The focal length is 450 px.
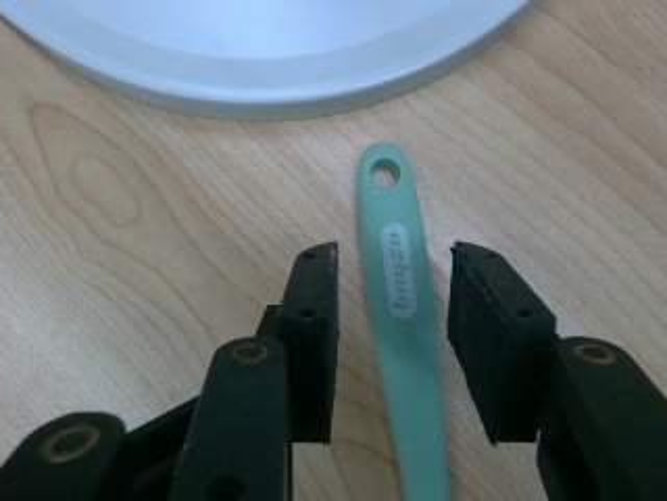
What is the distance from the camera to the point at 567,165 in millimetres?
125

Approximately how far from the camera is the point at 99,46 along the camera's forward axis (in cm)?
12.0

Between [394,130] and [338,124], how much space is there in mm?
16

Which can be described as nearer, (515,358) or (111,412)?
(515,358)

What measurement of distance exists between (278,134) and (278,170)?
1.0 cm

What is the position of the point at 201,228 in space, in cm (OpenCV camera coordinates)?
(-3.6, -0.6, 12.7)

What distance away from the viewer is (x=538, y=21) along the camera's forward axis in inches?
5.02

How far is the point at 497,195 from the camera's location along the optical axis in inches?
4.92

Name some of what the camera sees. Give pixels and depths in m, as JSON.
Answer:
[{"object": "green utensil handle", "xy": [397, 303], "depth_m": 0.117}]

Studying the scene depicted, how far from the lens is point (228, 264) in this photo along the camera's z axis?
12.6 cm

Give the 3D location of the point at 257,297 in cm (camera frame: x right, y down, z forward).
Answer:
(-2.1, 1.3, 12.6)

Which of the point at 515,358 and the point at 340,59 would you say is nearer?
the point at 515,358

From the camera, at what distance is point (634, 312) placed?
0.122 m

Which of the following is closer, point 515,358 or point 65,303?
point 515,358

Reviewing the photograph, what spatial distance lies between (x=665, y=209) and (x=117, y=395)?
0.161 m

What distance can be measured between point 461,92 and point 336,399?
9.3 centimetres

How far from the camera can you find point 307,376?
7.4cm

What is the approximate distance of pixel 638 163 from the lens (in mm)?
124
